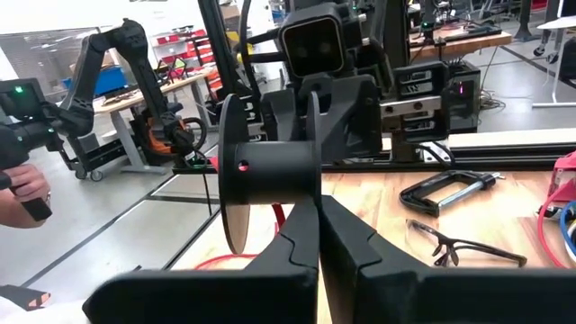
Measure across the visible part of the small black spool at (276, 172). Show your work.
True size ~ 3.8 cm
Edge pixels: (218, 174), (320, 171)
Apparent size = sqrt((320 - 218)**2 + (174 - 171)**2) = 102 px
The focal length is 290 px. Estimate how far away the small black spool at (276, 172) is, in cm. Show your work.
Depth = focal length * true size / apparent size = 290 * 3.8 / 102 = 10.8 cm
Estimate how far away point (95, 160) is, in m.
3.251
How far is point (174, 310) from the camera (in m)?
0.035
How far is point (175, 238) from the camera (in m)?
1.953
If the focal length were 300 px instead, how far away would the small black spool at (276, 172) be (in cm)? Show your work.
Depth = focal length * true size / apparent size = 300 * 3.8 / 102 = 11.2 cm
